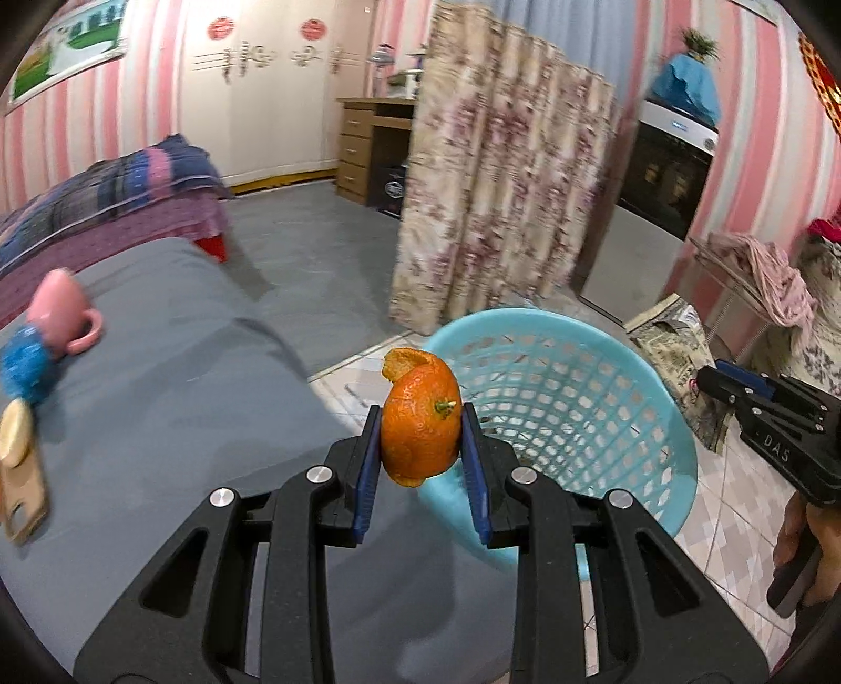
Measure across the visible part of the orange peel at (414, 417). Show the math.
Real span ~ 2.7 cm
Edges: (382, 417), (460, 418)
Span in the image = sqrt((460 - 382)**2 + (418 - 417)**2) = 78 px
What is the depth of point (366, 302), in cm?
116.6
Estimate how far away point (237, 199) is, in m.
1.993
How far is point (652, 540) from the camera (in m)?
0.045
